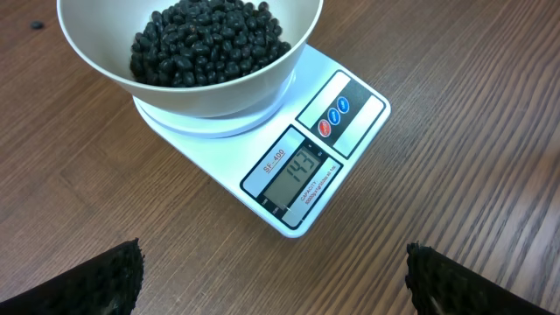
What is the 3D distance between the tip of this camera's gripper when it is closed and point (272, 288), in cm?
13.6

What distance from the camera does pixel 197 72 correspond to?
207 millimetres

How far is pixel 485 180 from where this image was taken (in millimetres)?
252

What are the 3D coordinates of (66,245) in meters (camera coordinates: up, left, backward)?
(-0.068, 0.168, -0.220)

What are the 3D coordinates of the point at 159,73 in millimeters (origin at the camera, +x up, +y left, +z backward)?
(62, 89, -207)

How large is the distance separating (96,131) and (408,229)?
285mm

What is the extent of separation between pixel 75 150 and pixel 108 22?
0.114 metres

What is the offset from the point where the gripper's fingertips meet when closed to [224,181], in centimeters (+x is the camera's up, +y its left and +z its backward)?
(1.6, 4.3, -12.5)

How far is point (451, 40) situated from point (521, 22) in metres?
0.091

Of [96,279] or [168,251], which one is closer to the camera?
[96,279]

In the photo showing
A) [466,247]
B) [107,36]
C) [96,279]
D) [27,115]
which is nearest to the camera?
[96,279]

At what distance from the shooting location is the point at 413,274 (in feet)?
0.318

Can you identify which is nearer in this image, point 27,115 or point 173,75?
point 173,75

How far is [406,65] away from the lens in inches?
11.50

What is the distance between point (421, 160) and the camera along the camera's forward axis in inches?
10.06

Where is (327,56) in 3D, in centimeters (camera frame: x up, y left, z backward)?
(10.5, -4.8, -29.1)

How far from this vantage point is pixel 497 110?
278mm

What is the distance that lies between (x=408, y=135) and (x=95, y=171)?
281mm

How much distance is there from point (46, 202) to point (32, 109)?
0.310ft

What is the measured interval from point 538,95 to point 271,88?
285mm

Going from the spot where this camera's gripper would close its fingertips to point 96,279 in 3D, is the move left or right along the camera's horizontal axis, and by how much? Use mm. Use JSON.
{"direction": "left", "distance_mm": 47}

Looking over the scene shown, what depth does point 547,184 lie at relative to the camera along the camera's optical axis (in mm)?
253

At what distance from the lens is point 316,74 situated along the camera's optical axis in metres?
0.255

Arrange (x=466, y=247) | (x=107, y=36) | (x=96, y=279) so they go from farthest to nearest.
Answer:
(x=466, y=247), (x=107, y=36), (x=96, y=279)

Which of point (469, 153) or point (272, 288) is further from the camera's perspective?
point (469, 153)

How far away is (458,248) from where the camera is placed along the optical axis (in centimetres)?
23.0

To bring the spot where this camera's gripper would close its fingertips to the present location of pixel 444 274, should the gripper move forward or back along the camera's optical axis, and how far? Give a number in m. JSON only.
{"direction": "back", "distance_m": 0.017}
